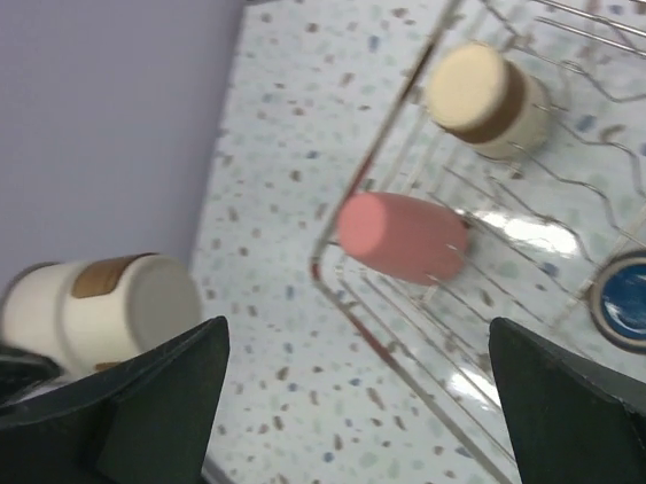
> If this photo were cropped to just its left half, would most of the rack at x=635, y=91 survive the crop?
no
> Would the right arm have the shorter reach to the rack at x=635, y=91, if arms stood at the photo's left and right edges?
yes
